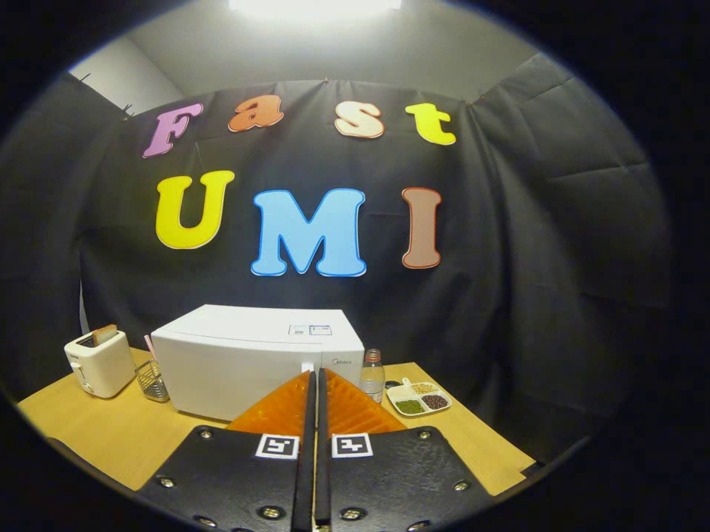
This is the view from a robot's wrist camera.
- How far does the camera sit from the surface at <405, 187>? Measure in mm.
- Around 746 mm.
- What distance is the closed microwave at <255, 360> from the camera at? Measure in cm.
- 33.8 cm, roughly.
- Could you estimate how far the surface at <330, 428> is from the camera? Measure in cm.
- I'd say 7.6 cm.
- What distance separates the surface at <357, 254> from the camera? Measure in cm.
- 71.7 cm from the camera.
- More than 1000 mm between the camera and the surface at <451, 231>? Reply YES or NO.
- NO.
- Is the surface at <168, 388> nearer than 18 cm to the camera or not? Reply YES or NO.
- NO.
